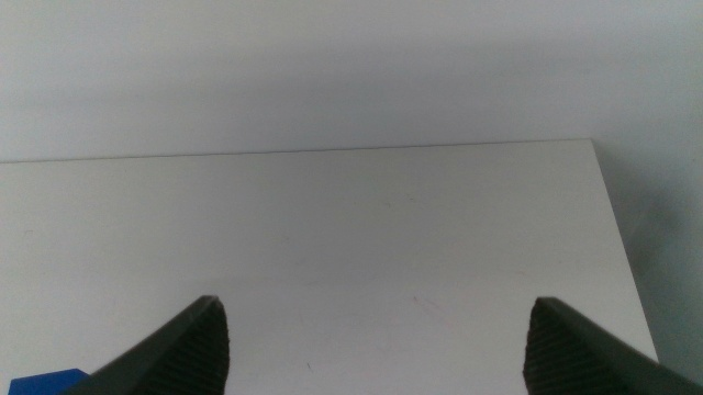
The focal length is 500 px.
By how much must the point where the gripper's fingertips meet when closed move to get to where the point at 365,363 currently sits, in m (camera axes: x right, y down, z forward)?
(0.014, 0.133, 0.382)

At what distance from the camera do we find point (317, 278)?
1.861ft

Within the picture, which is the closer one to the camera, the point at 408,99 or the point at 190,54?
the point at 190,54

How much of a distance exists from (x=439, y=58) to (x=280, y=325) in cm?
34.3

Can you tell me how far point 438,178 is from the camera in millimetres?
631

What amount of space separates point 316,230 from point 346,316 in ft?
0.391

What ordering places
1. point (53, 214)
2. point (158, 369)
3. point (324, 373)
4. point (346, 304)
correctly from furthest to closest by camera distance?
point (53, 214) > point (346, 304) > point (324, 373) > point (158, 369)

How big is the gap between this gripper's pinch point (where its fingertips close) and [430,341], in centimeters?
41.1

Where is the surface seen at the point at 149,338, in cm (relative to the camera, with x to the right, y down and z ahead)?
(-3.7, 2.6, 9.4)

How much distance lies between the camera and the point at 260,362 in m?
0.516

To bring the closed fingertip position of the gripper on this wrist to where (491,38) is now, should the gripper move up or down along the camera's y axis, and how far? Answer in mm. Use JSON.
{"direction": "up", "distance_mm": 204}

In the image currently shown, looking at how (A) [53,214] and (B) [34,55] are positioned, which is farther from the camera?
(A) [53,214]

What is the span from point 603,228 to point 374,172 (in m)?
0.276

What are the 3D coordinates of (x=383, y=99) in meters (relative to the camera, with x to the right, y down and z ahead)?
(0.049, -0.123, 0.607)

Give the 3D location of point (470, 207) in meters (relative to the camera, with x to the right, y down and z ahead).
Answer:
(0.152, 0.010, 0.597)

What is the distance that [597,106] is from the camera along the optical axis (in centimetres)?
59.9

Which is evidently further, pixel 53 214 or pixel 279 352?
pixel 53 214

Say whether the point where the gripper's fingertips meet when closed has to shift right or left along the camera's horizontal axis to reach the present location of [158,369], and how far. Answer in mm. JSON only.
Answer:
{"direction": "left", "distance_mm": 39}

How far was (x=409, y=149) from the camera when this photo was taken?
0.667 m

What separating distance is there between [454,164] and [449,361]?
25.9 centimetres

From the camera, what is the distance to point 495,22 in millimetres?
515

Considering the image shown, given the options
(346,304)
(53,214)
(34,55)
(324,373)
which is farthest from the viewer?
(53,214)

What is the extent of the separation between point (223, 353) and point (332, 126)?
0.548m

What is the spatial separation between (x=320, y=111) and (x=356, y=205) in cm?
12.8

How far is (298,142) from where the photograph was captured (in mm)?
677

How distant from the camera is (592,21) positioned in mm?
507

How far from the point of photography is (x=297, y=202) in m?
0.638
